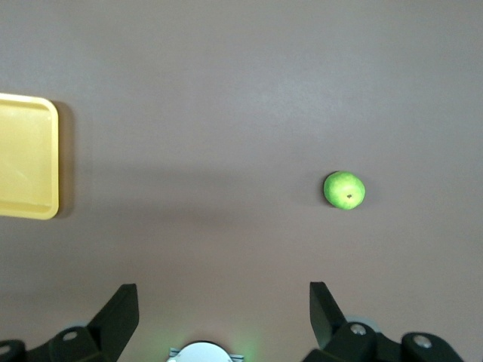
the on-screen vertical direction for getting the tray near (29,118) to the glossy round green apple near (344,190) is down
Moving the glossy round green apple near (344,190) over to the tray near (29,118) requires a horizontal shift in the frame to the left.
